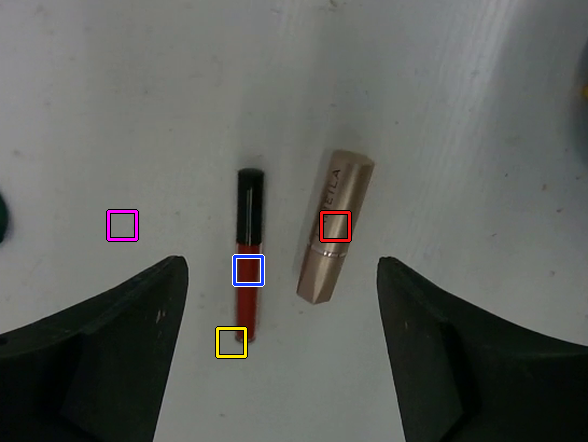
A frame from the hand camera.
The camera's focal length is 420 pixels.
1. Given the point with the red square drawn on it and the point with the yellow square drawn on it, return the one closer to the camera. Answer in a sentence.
Measured from the camera, the closer of the point with the red square drawn on it and the point with the yellow square drawn on it is the point with the red square drawn on it.
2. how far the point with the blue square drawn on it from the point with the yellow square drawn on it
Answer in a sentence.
The Euclidean distance from the point with the blue square drawn on it to the point with the yellow square drawn on it measures 0.060 meters.
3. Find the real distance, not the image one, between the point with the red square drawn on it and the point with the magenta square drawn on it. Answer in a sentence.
The Euclidean distance from the point with the red square drawn on it to the point with the magenta square drawn on it measures 0.120 meters.
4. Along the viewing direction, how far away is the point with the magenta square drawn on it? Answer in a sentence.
The camera is separated from the point with the magenta square drawn on it by 0.235 meters.
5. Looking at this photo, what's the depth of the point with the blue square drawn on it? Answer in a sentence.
The depth at the point with the blue square drawn on it is 0.228 meters.
